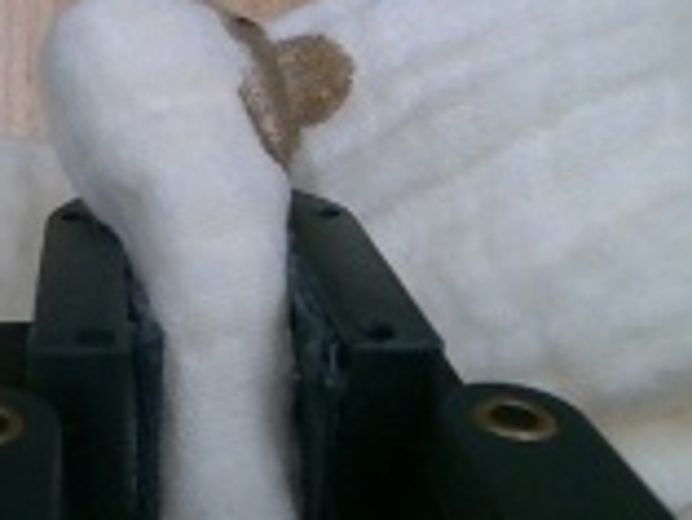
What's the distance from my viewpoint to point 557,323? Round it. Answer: 10 centimeters.
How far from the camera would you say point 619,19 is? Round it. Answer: 11 centimeters.
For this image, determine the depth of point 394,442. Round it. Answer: 7 centimeters.
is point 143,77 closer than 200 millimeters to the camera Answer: Yes.
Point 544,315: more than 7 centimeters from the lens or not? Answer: Yes.
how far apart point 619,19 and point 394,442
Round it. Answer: 6 centimeters.
